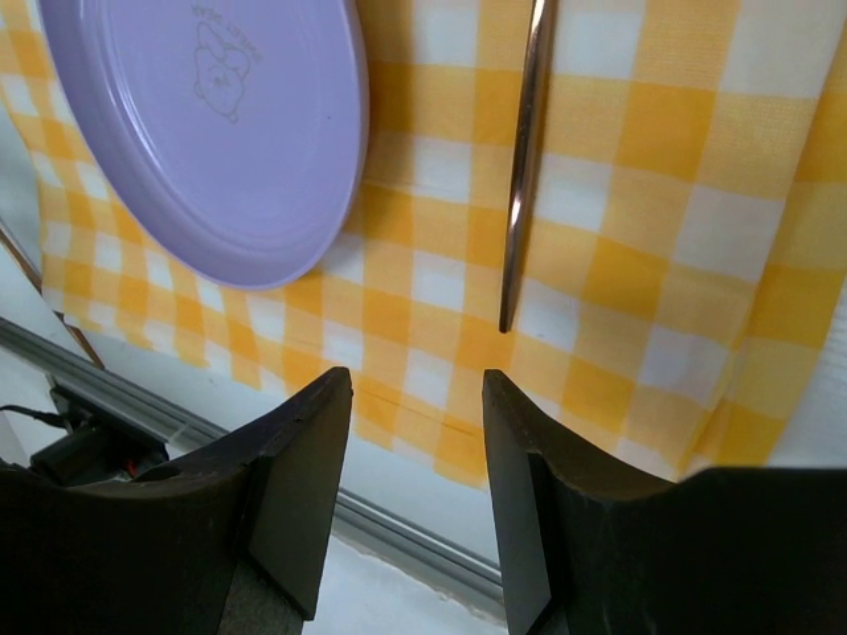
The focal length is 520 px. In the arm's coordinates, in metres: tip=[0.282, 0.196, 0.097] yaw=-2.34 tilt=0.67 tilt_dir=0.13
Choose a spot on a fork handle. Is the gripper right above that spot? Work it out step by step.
Fork handle: at (528, 173)
Spot straight below the gripper: (523, 286)
Offset right in the picture ≈ 0.000 m
Offset up in the picture ≈ 0.045 m
Picture right, in the arm's axes = (cos(yaw), sin(yaw)) = (cos(-2.34), sin(-2.34)) = (-0.696, -0.718)
Picture up, in the arm's axes = (-sin(yaw), cos(yaw)) = (0.718, -0.696)
Move = offset right × picture right + offset up × picture up = 0.000 × (-0.696, -0.718) + 0.045 × (0.718, -0.696) = (0.032, -0.031) m
New position = tip + move = (0.282, 0.196) + (0.032, -0.031) = (0.314, 0.165) m
Distance to move = √(0.032² + (-0.031)²) = 0.045 m
Lined up (within 0.02 m)? 0.045 ≥ 0.02, so no
